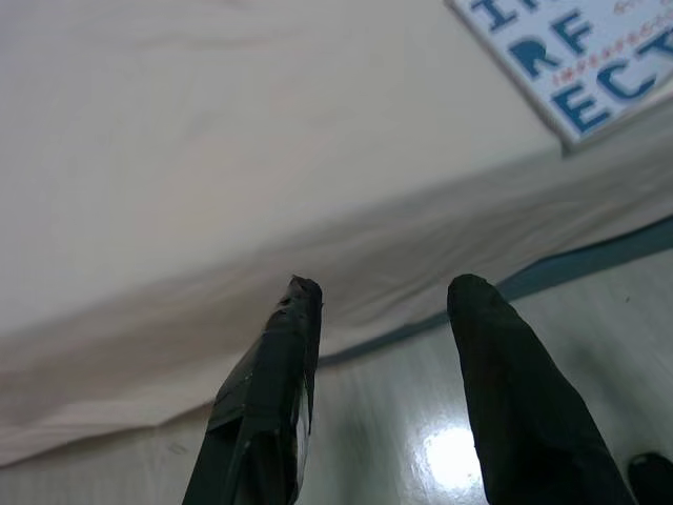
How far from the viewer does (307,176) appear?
0.351m

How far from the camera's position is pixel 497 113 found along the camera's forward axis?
0.344 meters

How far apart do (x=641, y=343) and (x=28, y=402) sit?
78.6 centimetres

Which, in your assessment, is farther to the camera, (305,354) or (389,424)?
(389,424)

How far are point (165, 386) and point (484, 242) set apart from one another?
14.16 inches

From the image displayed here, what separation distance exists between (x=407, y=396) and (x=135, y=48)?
589 mm

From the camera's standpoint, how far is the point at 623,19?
0.330m

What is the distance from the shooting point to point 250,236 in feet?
1.109

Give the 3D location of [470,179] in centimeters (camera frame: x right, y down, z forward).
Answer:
(10.2, -5.6, 33.4)

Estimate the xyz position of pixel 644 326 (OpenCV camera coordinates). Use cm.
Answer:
(46.3, 11.5, 64.7)

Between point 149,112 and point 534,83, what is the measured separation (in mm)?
343

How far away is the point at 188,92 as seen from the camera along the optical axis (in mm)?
411

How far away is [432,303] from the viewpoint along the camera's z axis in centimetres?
47.1

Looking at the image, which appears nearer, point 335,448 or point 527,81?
point 527,81

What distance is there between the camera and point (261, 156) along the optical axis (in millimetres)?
366

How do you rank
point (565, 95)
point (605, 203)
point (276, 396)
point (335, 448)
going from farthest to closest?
point (335, 448)
point (605, 203)
point (565, 95)
point (276, 396)

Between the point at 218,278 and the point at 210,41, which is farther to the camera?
the point at 210,41

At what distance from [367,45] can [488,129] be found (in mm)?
146

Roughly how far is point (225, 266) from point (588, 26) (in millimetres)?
344

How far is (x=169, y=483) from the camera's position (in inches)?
26.28

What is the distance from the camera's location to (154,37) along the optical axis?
455 millimetres

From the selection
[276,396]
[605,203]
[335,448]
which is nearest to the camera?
[276,396]

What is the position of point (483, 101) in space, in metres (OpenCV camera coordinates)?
(0.118, -0.122, 0.350)
